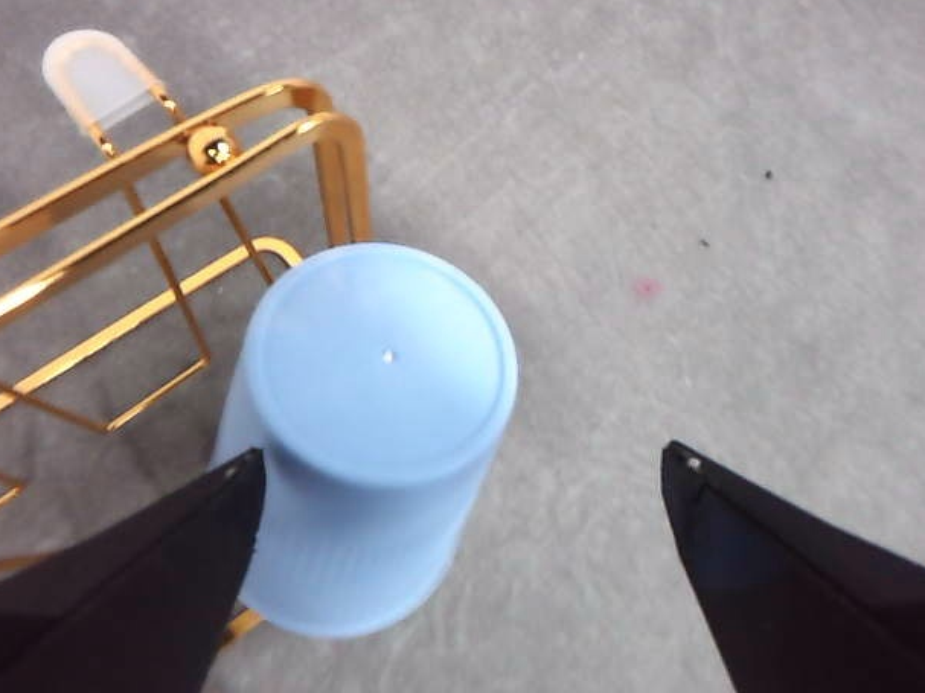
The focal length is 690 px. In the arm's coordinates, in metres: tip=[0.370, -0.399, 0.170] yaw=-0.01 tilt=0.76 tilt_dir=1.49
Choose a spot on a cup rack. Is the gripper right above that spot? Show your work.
Cup rack: pixel (166, 145)
Where the gripper would land: (464, 469)
Error right in the picture ≈ -0.055 m
Error up in the picture ≈ 0.050 m
Picture right, in the arm's axes = (cos(yaw), sin(yaw)) = (cos(-0.01), sin(-0.01)) = (1.000, -0.010)
Picture up, in the arm's axes = (-sin(yaw), cos(yaw)) = (0.010, 1.000)
Move = error right * picture right + error up * picture up = -0.055 * (1.000, -0.010) + 0.050 * (0.010, 1.000) = (-0.054, 0.051) m
Goal = tip + move = (0.370, -0.399) + (-0.054, 0.051) = (0.316, -0.348) m
Length of the move = sqrt((-0.054)^2 + 0.051^2) = 0.074 m
Lined up (within 0.02 m)? 0.074 >= 0.02, so no
